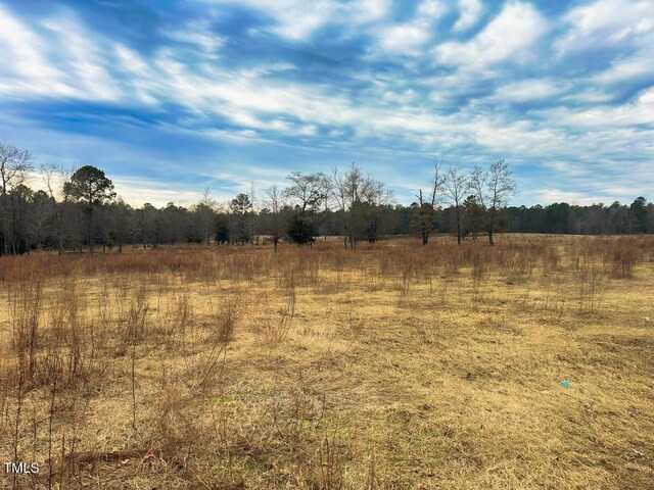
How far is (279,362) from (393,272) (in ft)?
29.2

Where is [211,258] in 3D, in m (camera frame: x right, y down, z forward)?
(-5.60, 0.67, 16.55)

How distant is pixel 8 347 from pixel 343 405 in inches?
179

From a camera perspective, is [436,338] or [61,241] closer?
[436,338]

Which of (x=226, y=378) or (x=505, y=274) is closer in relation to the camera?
(x=226, y=378)

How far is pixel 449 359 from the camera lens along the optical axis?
422 cm

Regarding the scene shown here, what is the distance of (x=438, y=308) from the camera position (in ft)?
23.0

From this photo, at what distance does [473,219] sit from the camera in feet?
130

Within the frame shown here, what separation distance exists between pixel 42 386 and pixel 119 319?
262 centimetres

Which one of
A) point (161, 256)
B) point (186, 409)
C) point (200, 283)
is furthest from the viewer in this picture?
point (161, 256)

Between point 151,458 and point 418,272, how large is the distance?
36.1 ft

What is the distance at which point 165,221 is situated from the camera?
56000 mm

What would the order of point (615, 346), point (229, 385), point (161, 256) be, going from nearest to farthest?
point (229, 385)
point (615, 346)
point (161, 256)

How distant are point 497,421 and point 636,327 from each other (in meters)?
4.38

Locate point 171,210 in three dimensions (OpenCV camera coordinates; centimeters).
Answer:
(-2809, -617, 6178)

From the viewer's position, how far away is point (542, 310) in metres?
6.62

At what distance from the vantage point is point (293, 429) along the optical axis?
2.65 metres

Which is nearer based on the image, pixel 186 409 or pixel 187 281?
pixel 186 409

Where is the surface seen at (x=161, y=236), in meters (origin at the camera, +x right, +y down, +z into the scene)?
(-27.14, -1.43, 56.38)

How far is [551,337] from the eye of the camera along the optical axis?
5043 millimetres

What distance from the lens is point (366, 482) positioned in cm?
205

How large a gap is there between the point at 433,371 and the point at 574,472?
1.75 meters

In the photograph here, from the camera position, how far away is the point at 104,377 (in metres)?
3.63
